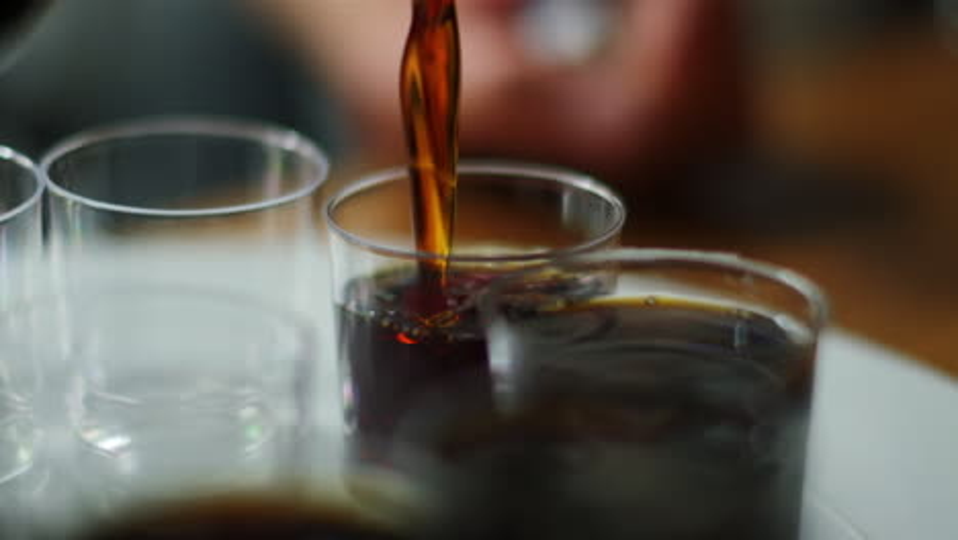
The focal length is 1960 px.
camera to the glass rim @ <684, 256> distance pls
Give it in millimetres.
Around 283 millimetres
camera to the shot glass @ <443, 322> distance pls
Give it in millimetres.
Around 306 millimetres
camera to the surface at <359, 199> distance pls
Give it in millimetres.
Around 327 millimetres
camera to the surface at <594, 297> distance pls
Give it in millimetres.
Around 290 millimetres
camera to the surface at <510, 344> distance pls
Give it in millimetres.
Around 271 millimetres
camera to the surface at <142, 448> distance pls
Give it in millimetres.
Around 324 millimetres
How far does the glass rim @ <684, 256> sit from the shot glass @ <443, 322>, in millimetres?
Around 43 millimetres
